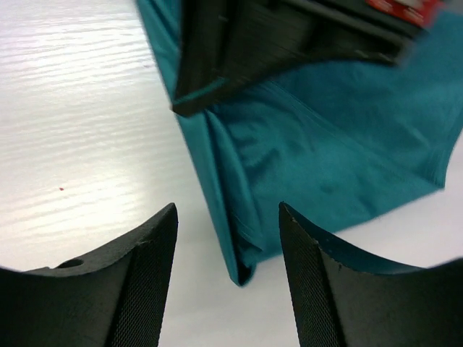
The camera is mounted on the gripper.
My fingers vs the napkin near (317, 152): how far apart, left to right?
Right by 0.068 meters.
Depth reading at the napkin near (317, 152)?
0.211 meters.
